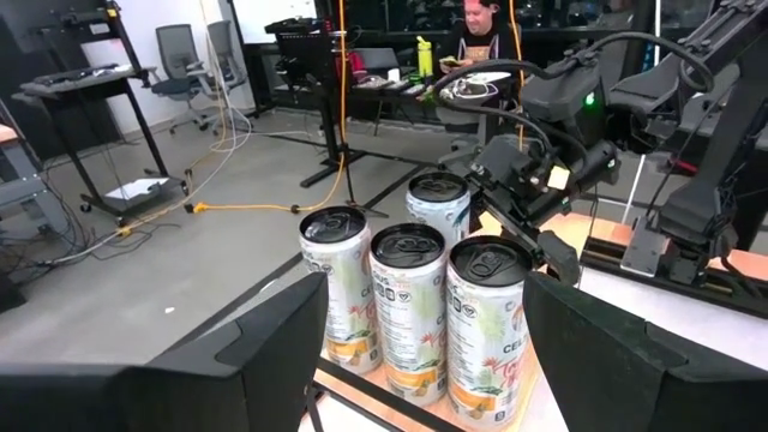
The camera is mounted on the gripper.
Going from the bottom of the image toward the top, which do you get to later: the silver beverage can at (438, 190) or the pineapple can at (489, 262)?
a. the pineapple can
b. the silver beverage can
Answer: b
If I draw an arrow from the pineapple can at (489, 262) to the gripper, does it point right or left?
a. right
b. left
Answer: b
